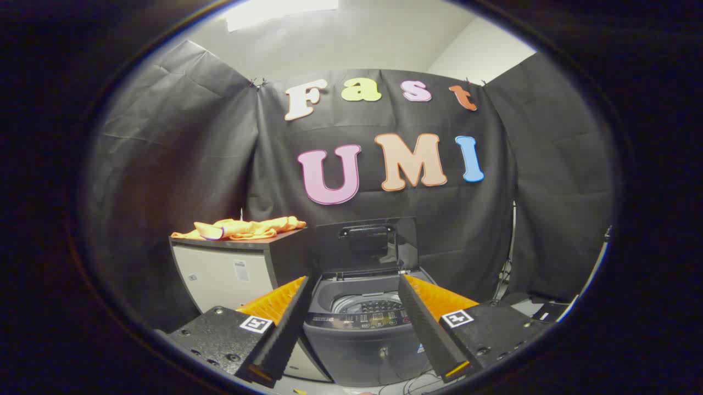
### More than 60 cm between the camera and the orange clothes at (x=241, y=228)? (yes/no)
no

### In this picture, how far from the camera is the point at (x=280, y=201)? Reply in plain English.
Its depth is about 85.7 cm.

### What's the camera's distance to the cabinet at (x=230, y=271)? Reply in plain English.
About 30.2 cm from the camera.

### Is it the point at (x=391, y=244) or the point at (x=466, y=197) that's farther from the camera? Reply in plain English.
The point at (x=466, y=197) is farther.

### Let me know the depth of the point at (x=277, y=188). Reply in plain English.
Roughly 85.7 cm.

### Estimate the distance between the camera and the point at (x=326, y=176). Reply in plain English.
85.6 cm, roughly.

